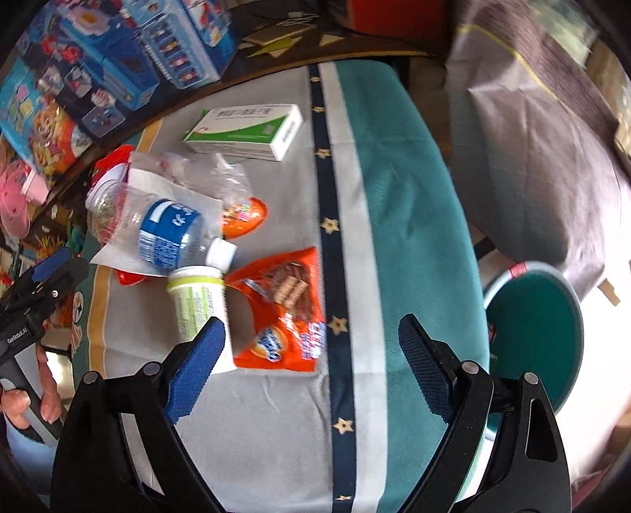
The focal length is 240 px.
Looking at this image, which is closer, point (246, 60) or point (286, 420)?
point (286, 420)

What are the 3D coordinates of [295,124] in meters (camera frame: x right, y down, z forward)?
(-0.020, -0.158, 0.264)

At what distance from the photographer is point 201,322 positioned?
0.169 m

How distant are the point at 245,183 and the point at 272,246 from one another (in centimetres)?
6.4

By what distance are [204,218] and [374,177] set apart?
6.68 inches

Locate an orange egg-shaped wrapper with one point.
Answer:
[244, 217]

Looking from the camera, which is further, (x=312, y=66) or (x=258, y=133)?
(x=312, y=66)

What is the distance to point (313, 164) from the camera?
0.250 m

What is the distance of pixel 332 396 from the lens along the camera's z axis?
172mm

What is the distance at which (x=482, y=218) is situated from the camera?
1.222 ft

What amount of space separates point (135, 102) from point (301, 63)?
35.8 cm

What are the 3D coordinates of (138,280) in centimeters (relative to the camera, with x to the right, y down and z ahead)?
(-20.2, 3.1, 22.7)

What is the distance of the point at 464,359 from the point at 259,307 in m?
0.175

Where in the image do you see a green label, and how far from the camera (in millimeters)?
(197, 299), 173 millimeters

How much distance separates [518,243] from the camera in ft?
0.929

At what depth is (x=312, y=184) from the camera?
241 millimetres

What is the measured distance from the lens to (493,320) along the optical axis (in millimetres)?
354

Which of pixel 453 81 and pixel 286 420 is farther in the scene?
pixel 453 81

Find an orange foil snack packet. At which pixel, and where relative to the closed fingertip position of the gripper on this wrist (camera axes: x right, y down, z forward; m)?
(284, 311), offset (-0.021, 0.004, 0.037)

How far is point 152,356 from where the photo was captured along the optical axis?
0.210m

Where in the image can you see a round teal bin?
(536, 335)
